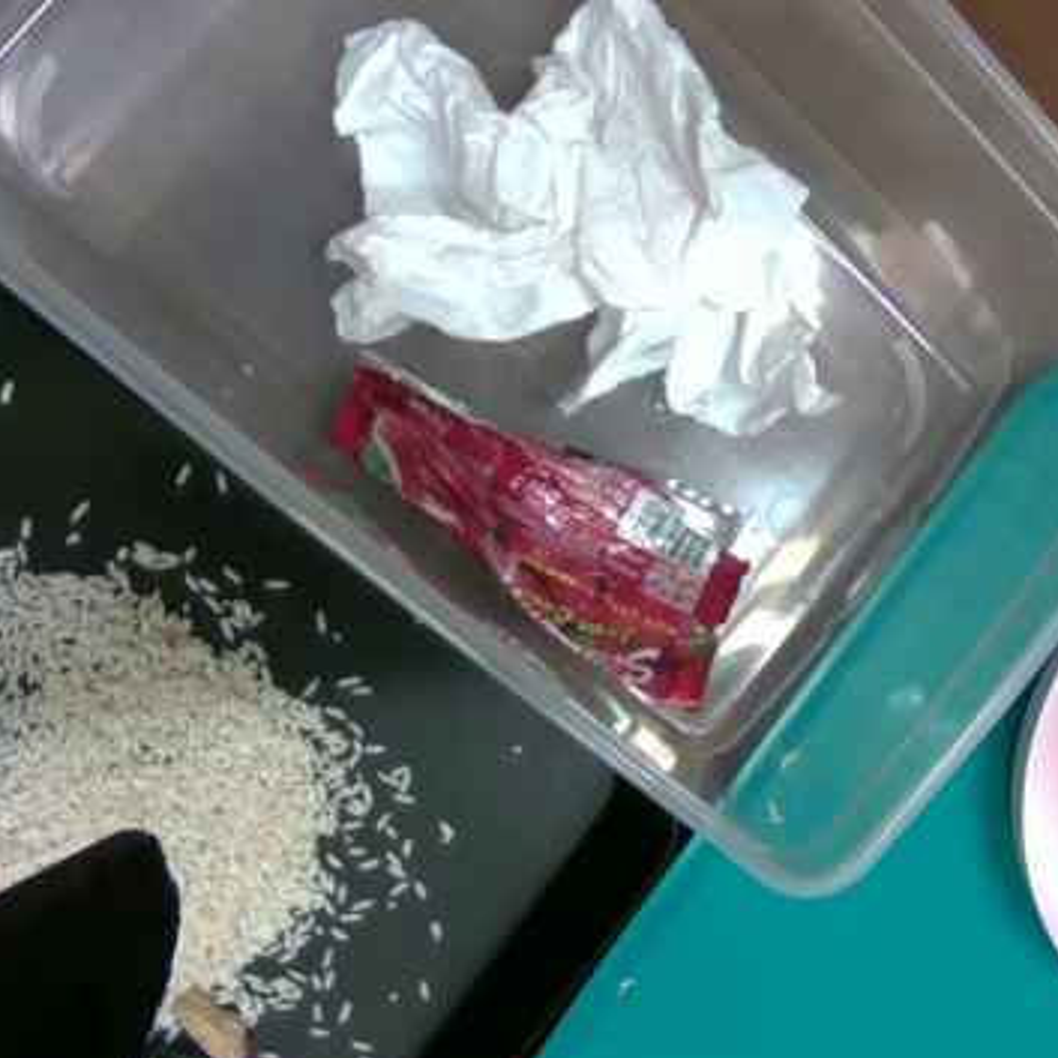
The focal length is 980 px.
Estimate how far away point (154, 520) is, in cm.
28.9
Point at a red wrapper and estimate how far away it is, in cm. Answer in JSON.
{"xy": [597, 540], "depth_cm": 30.6}
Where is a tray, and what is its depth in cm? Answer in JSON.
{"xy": [930, 990], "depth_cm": 35.9}
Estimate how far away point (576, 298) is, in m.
0.275
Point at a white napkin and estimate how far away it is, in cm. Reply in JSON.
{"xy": [564, 208], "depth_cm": 26.3}
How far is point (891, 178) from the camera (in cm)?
31.3
